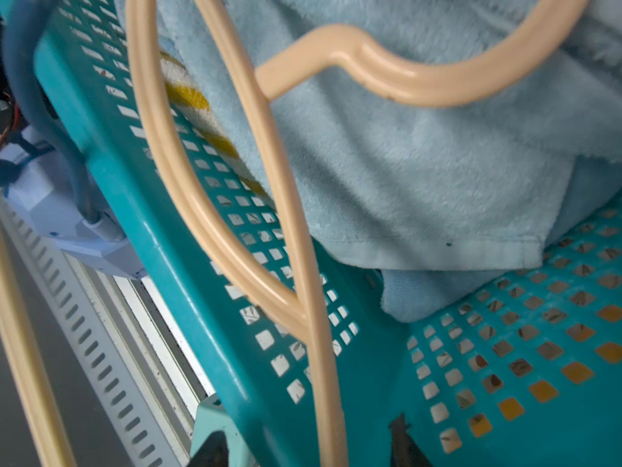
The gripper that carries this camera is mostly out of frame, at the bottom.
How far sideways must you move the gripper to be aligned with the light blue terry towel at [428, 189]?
Right: 0.047 m.
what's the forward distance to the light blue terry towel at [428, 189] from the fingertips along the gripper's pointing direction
Approx. 0.068 m.
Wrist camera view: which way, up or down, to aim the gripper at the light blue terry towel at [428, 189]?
Up.
